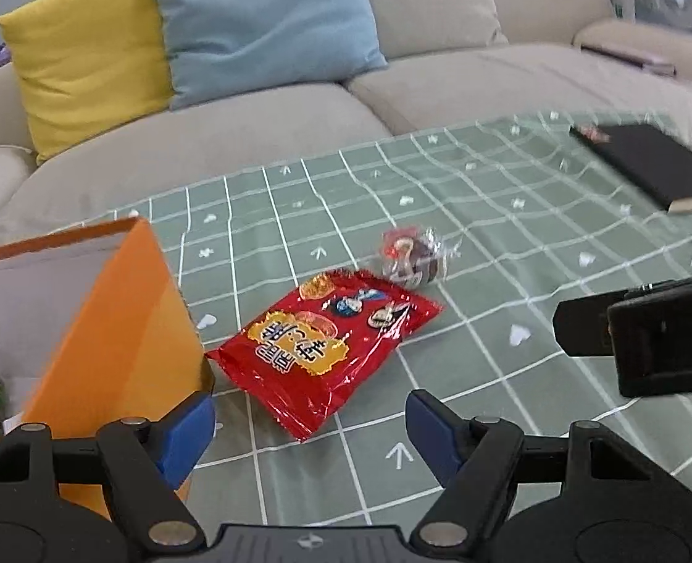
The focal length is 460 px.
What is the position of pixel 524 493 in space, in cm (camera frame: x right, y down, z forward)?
(8.6, 9.8, 18.9)

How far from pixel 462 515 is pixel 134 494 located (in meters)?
0.06

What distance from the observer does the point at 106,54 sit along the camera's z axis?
31.99 inches

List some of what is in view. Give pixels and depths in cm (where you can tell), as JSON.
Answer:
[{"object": "open orange box", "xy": [123, 322], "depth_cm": 17.7}, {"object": "small clear-wrapped snack", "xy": [413, 254]}, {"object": "black notebook", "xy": [663, 174], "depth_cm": 39.1}, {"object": "red snack bag", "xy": [326, 344], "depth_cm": 25.3}]

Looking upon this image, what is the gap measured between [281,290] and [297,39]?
0.67 metres

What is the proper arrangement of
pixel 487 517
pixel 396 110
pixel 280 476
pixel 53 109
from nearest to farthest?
1. pixel 487 517
2. pixel 280 476
3. pixel 396 110
4. pixel 53 109

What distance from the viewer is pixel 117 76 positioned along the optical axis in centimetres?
83.5

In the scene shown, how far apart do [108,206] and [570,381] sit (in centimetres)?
54.3

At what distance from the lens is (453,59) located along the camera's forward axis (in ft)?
2.75

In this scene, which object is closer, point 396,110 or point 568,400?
point 568,400

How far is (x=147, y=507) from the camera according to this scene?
64mm

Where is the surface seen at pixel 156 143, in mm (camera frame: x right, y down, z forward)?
(-302, -224, 676)

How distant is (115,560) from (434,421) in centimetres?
8.9

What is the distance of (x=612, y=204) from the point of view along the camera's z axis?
0.37 m

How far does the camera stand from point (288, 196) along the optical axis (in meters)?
0.47

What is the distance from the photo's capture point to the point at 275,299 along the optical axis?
1.097 ft

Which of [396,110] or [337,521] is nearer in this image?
[337,521]

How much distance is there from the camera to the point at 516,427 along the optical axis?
3.83 inches
